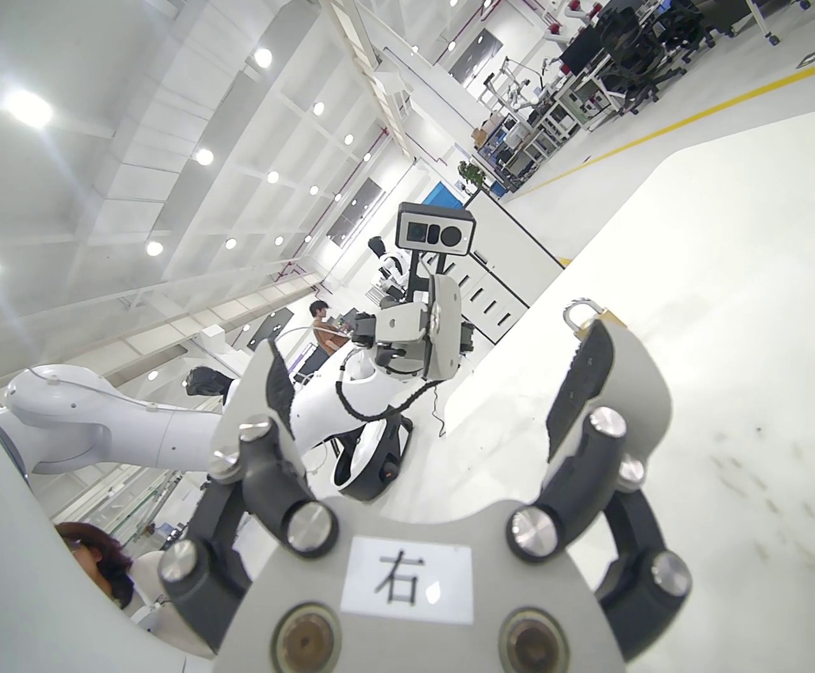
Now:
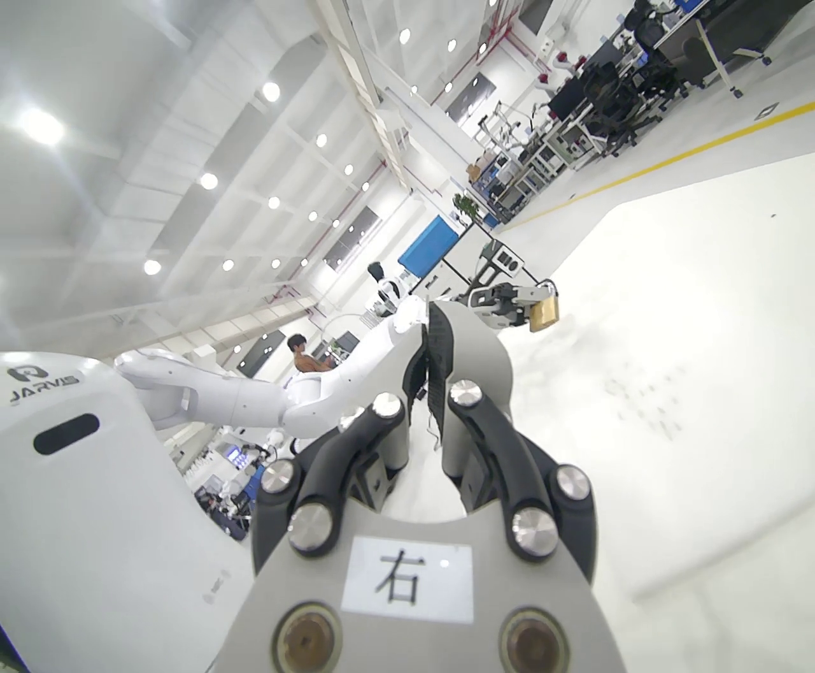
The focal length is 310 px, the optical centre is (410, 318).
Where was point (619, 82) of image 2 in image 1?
[639, 30]
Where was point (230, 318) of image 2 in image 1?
[237, 297]
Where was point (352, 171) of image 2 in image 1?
[352, 141]
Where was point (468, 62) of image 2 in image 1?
[472, 17]
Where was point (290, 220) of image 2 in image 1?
[291, 195]
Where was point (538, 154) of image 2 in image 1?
[549, 114]
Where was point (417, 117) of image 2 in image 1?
[418, 79]
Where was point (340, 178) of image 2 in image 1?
[341, 149]
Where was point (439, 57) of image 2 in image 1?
[441, 13]
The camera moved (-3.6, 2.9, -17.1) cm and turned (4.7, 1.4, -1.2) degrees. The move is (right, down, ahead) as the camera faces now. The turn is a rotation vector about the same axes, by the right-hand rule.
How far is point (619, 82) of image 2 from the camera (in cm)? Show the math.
In image 1: (639, 30)
Lens distortion: too large to triangulate
Depth ≈ 337.3 cm
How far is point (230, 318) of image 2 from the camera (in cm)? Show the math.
In image 1: (237, 297)
Lens distortion: small
Corrected for the turn = (237, 297) rotated by (-4.7, -1.4, 1.2) degrees = (228, 319)
Shift in x = 228 - 230 = -2 px, too small to triangulate
Depth ≈ 554.9 cm
